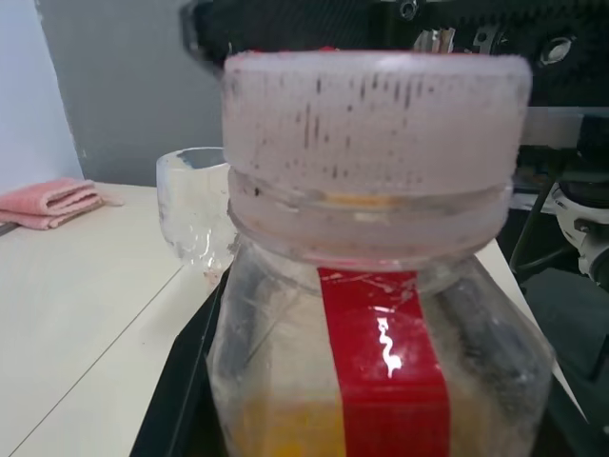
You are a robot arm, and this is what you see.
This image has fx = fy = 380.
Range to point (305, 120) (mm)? 62
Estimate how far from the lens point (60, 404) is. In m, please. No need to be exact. 0.28
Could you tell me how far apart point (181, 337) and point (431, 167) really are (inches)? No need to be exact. 2
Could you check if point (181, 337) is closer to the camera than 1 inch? No
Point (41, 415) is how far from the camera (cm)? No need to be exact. 27
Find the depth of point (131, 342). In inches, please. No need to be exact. 14
